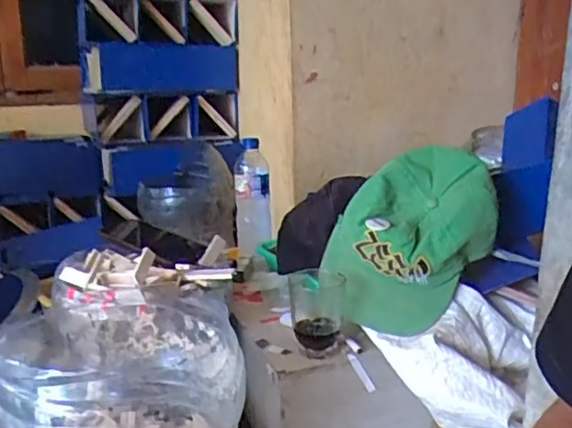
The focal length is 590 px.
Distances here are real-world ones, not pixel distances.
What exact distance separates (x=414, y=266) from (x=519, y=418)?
0.21 m

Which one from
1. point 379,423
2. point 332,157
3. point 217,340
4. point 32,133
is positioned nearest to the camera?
point 217,340

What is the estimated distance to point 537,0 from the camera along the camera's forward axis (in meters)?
1.37

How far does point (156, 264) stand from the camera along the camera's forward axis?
786mm

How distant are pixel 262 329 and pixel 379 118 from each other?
700mm

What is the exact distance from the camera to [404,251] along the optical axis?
2.382ft

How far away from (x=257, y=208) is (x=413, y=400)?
1.583 ft

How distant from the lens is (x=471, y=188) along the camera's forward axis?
0.75 metres

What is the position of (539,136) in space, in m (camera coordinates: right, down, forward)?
(0.506, -0.155, 1.168)

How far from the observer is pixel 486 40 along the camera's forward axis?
4.605 ft

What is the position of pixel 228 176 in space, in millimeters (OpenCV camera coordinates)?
(-134, -87, 1361)

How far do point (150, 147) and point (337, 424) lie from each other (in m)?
0.86

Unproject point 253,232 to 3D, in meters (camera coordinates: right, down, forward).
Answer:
(-0.065, 0.038, 1.168)

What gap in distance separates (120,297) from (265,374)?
0.20m

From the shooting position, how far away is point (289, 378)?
27.69 inches

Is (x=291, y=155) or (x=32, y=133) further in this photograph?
(x=32, y=133)

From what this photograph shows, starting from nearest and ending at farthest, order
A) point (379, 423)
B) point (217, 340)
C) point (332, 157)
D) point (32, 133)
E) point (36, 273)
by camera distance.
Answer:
point (217, 340), point (379, 423), point (36, 273), point (332, 157), point (32, 133)

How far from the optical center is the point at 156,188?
1.27 m

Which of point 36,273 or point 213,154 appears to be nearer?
point 36,273

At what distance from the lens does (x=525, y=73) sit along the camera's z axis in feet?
4.63

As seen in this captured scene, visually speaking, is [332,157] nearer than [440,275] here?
No

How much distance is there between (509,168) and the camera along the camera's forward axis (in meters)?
1.20

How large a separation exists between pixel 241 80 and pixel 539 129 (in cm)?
95.4
